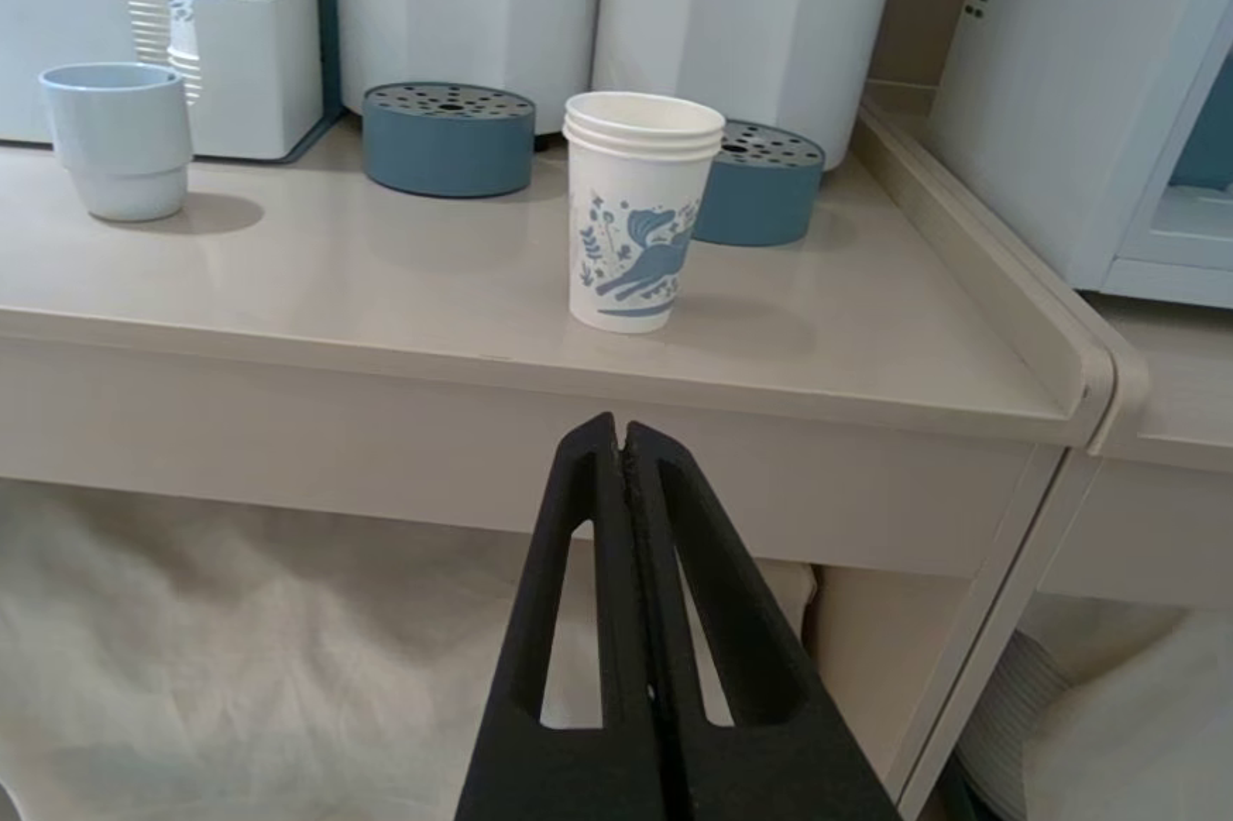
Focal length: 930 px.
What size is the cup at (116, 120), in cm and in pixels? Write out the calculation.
Actual span ≈ 9.4 cm
Endpoints: (110, 63), (129, 220)
Span in pixels = √((129 − 110)² + (220 − 63)²) = 158 px
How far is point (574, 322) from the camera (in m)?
0.463
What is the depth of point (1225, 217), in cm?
52.3
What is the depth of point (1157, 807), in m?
0.696
